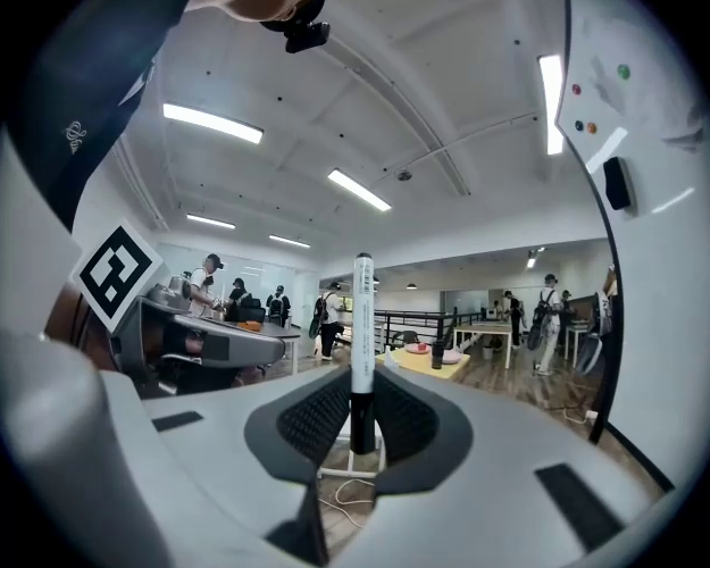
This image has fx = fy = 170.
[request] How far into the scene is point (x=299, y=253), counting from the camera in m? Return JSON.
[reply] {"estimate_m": 5.66}
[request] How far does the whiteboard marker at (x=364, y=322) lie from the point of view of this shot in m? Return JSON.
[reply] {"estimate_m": 0.12}
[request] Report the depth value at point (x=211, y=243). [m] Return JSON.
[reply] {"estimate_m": 4.21}
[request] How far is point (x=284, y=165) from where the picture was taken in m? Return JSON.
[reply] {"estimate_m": 2.78}
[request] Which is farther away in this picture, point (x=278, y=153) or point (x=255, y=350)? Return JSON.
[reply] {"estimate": "point (x=278, y=153)"}
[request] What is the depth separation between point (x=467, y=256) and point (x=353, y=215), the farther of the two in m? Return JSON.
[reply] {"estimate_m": 1.62}
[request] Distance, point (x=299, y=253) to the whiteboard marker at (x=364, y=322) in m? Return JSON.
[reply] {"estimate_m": 5.95}
